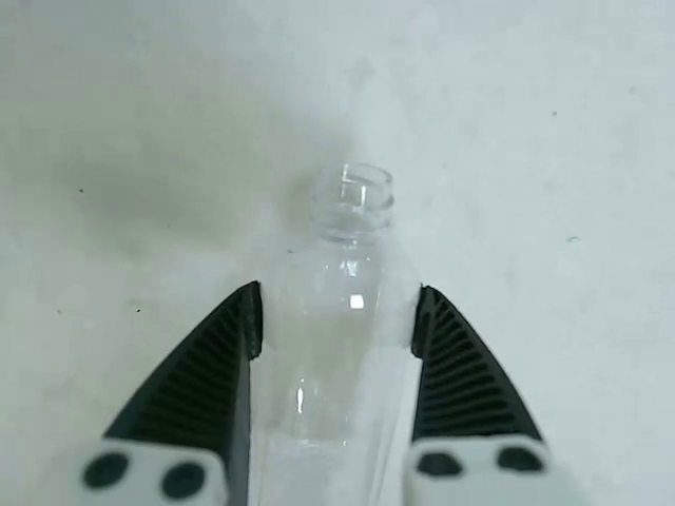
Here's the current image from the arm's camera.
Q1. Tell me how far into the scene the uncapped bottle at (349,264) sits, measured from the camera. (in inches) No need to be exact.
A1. 5 inches

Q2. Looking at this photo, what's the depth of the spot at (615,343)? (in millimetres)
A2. 149 millimetres

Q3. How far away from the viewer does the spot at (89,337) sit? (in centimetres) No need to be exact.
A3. 16 centimetres

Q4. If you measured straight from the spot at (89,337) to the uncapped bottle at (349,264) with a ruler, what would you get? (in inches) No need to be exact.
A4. 4 inches

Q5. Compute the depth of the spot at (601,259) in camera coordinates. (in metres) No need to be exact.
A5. 0.14 metres

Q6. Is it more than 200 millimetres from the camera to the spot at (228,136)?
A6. No

